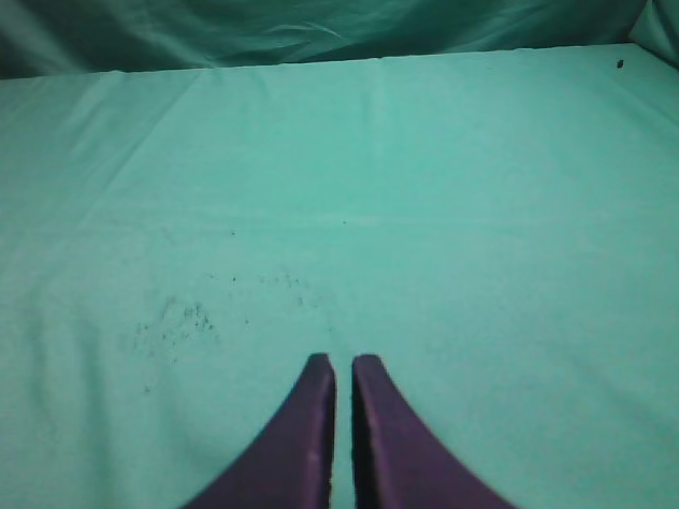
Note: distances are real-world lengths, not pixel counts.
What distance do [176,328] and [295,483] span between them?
0.267 meters

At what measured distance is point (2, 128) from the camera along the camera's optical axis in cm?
60.2

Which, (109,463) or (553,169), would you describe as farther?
(553,169)

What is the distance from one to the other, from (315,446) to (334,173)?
0.371 metres

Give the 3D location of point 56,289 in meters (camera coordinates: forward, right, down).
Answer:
(0.363, -0.192, 0.023)

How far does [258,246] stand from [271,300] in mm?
58

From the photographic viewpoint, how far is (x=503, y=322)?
11.52 inches

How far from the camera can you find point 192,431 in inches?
10.34

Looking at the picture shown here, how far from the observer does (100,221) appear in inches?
16.65

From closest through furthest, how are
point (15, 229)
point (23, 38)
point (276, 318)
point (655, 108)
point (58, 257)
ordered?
point (276, 318)
point (58, 257)
point (15, 229)
point (655, 108)
point (23, 38)

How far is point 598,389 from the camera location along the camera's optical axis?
255 mm

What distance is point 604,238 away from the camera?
0.338 meters

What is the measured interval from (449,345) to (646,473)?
0.101 metres

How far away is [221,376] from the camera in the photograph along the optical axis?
287mm

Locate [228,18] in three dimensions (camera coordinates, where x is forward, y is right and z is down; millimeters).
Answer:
(681, -145, -307)

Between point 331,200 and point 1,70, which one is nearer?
point 331,200

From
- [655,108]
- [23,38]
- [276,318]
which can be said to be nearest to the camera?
[276,318]

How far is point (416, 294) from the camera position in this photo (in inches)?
12.48

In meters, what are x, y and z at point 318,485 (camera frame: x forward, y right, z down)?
(0.069, -0.003, 0.030)

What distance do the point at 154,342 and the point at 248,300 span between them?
0.194 feet

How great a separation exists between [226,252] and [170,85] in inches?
14.39

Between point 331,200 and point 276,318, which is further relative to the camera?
point 331,200

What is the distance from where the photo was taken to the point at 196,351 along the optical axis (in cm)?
30.2
